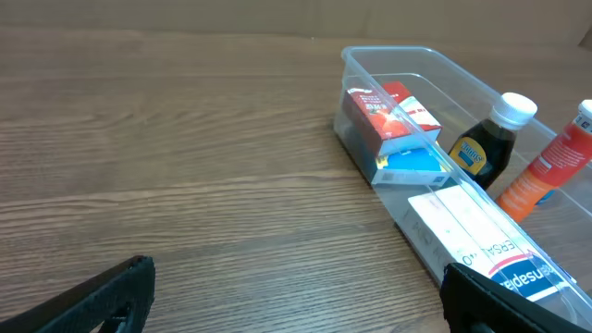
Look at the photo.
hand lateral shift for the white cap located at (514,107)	right: 18 centimeters
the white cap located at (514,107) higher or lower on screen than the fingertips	higher
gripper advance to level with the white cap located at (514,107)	18 centimeters
